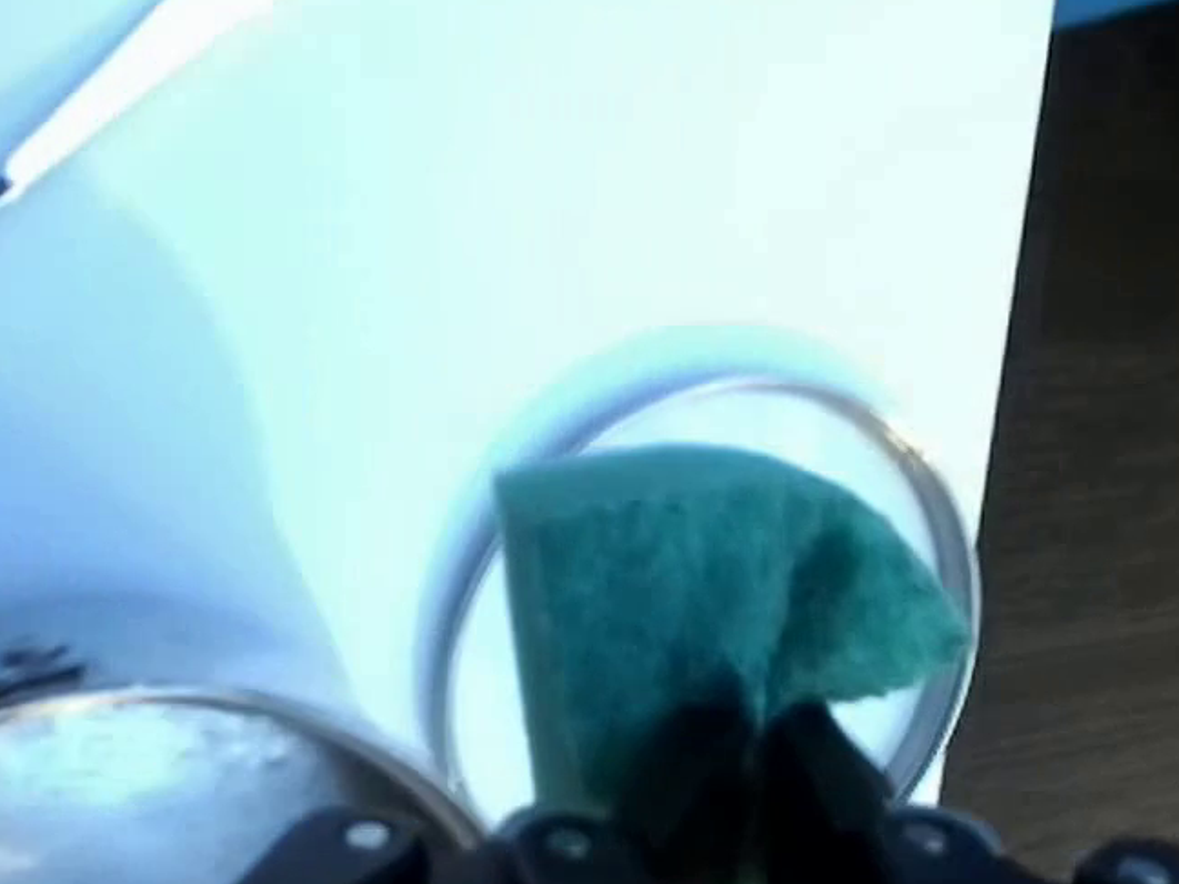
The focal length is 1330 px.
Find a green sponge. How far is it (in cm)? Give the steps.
Location: (706, 570)
Opposite edges: (516, 644), (935, 582)
Size in the image = sqrt((935 - 516)^2 + (644 - 582)^2) = 424 px
Physical size: about 5.1 cm
Distance = focal length * physical size / size in the image = 1330 * 5.1 / 424 = 16.0 cm
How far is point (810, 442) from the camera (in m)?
0.377
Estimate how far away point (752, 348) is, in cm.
36.2
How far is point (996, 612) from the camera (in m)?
1.241
